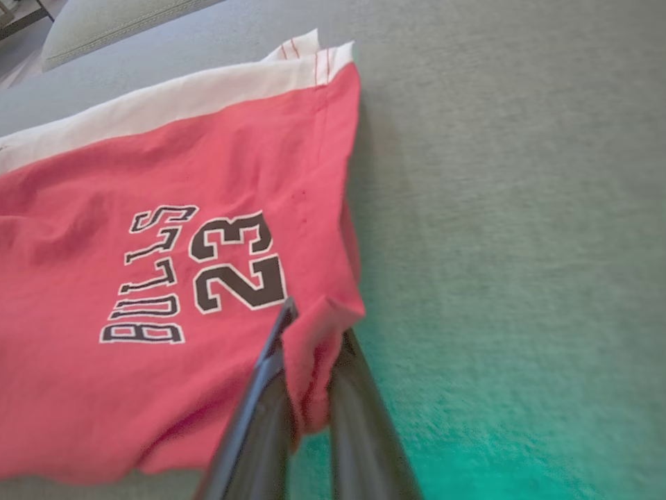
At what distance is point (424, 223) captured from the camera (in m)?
0.116

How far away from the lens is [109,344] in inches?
3.97

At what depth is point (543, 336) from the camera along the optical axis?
92mm

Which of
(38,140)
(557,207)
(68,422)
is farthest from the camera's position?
(38,140)

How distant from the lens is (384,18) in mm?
187

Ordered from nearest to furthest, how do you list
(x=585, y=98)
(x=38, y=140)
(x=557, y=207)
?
(x=557, y=207) < (x=585, y=98) < (x=38, y=140)

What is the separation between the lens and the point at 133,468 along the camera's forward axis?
86mm

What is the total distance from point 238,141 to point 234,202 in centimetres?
2.6

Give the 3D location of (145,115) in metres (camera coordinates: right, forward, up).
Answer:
(-0.082, 0.148, 0.059)

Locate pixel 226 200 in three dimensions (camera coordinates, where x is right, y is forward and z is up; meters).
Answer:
(-0.038, 0.121, 0.018)

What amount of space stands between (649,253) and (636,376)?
36 millimetres

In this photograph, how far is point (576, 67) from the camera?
14.0 centimetres

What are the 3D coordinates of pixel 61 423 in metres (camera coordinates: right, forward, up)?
(-0.080, 0.089, -0.051)

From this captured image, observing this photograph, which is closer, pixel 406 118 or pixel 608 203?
pixel 608 203

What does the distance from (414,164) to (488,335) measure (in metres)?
0.065

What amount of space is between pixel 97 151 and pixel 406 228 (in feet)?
0.433

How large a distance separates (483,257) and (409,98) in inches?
3.05

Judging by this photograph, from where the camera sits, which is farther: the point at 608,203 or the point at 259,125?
the point at 259,125

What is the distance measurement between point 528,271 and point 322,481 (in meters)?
0.082

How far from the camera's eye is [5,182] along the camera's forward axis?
0.143 metres

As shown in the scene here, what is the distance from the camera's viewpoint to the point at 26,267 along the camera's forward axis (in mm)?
124

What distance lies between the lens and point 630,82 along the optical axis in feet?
0.430

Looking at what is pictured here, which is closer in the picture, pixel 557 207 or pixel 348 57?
pixel 557 207
